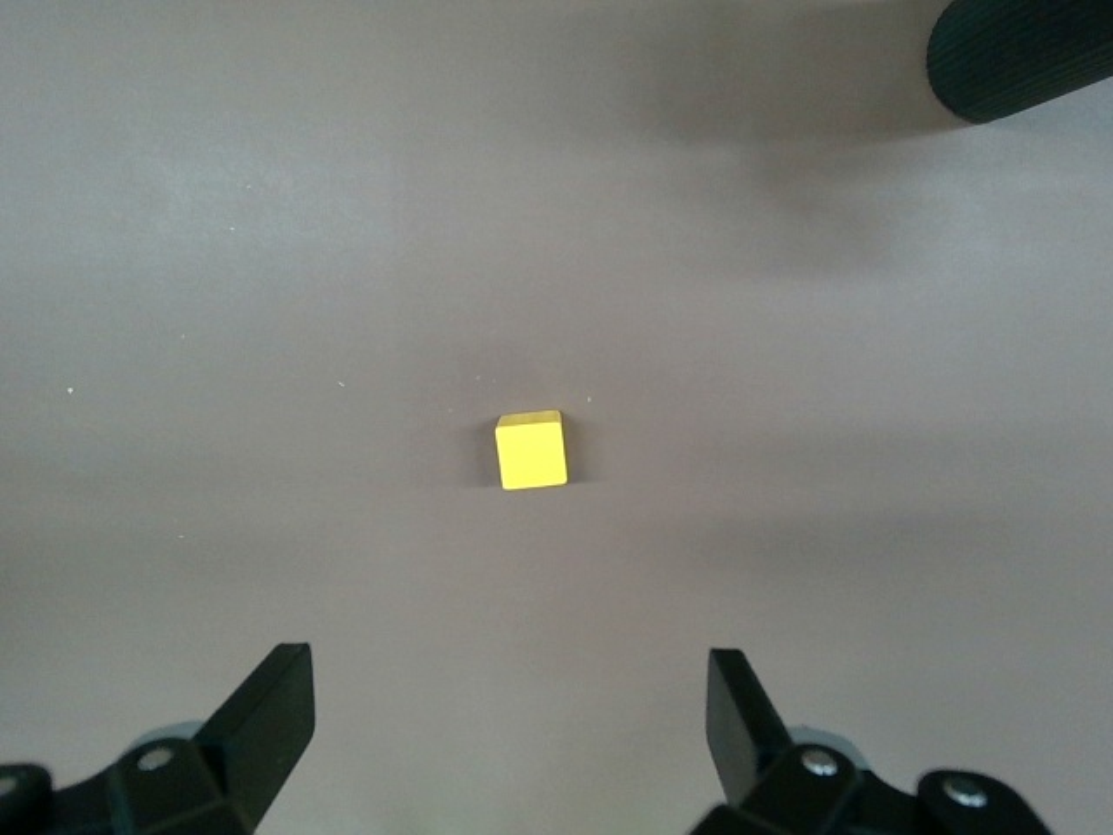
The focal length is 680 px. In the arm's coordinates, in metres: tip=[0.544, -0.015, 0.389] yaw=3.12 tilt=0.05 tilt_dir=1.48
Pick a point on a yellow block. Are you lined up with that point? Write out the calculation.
Yellow block: pixel (531, 435)
Spot straight below the gripper: (543, 426)
Error right in the picture ≈ -0.009 m
Error up in the picture ≈ -0.007 m
Picture right, in the arm's axes = (cos(yaw), sin(yaw)) = (cos(3.12), sin(3.12)) = (-1.000, 0.022)
Picture up, in the arm's axes = (-sin(yaw), cos(yaw)) = (-0.022, -1.000)
Move = error right * picture right + error up * picture up = -0.009 * (-1.000, 0.022) + (-0.007) * (-0.022, -1.000) = (0.009, 0.007) m
New position = tip + move = (0.544, -0.015) + (0.009, 0.007) = (0.553, -0.008) m
Distance to move = sqrt(0.009^2 + 0.007^2) = 0.011 m
Lined up (within 0.02 m)? 0.011 < 0.02, so yes
